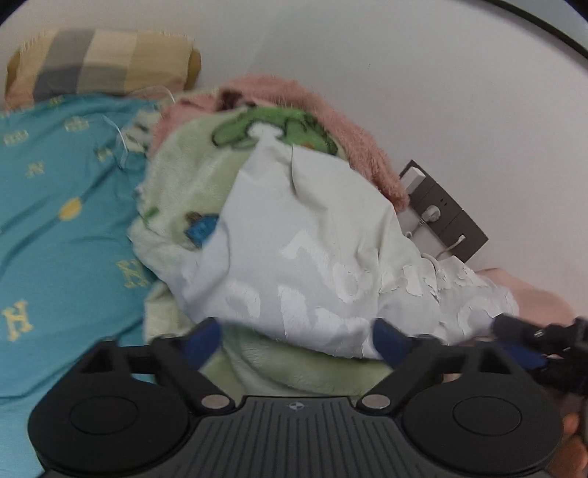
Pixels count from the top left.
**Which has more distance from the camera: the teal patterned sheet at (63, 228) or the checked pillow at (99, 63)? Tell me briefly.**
It's the checked pillow.

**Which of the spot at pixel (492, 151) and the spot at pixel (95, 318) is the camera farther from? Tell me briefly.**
It's the spot at pixel (492, 151).

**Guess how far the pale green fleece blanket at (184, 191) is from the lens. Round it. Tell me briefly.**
Around 11 inches.

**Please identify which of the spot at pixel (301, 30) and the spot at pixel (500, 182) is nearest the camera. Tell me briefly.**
The spot at pixel (500, 182) is closest.

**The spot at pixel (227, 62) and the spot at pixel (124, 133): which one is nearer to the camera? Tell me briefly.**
The spot at pixel (124, 133) is nearer.

